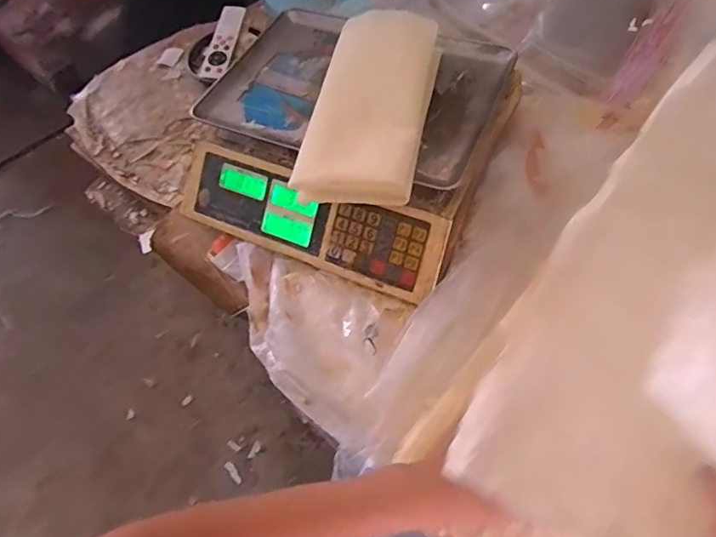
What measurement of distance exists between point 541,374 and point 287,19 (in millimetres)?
588

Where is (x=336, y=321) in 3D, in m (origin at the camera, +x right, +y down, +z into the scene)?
(-0.020, 0.053, 0.548)

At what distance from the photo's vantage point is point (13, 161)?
1437 mm

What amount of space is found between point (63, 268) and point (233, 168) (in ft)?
2.914

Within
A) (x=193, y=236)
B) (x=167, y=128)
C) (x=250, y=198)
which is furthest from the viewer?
(x=167, y=128)

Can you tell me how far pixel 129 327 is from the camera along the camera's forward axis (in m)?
1.174

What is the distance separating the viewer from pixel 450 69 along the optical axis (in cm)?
57.7

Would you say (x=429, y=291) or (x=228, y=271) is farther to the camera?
(x=228, y=271)

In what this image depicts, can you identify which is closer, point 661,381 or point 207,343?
point 661,381

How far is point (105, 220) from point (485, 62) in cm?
108.4

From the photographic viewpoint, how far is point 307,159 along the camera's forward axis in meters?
0.482

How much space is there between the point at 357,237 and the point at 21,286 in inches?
42.96

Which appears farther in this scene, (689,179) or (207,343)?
(207,343)

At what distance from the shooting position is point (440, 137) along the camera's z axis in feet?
1.742

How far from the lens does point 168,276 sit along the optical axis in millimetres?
1221

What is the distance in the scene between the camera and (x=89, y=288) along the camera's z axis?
4.054ft

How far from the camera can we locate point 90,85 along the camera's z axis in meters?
0.837

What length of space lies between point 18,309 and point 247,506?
1088 millimetres

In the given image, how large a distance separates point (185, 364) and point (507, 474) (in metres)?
0.944

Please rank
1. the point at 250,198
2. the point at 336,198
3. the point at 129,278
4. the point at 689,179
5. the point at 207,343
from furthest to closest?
1. the point at 129,278
2. the point at 207,343
3. the point at 250,198
4. the point at 336,198
5. the point at 689,179

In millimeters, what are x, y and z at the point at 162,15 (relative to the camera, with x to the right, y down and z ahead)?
(-501, -658, 1283)

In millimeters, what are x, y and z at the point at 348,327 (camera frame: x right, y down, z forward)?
(-7, 58, 532)

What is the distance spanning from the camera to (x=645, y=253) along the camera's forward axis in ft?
0.994
